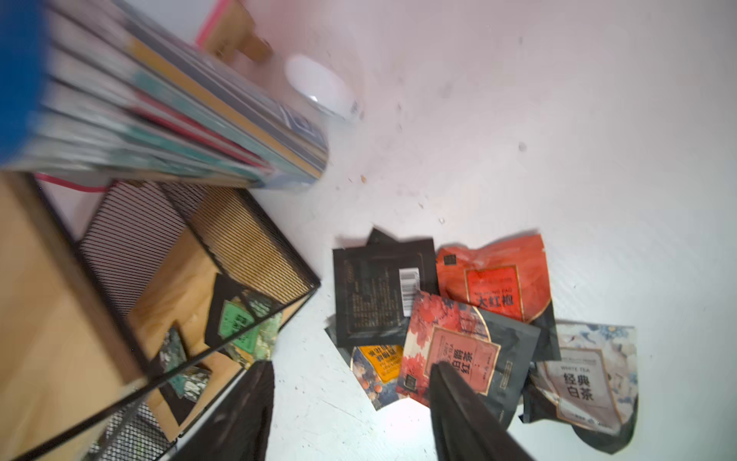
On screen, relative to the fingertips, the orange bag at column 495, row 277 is higher.
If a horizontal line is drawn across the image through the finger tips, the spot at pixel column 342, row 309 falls above it.
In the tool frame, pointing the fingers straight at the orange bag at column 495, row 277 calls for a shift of 105 mm to the right and 33 mm down.
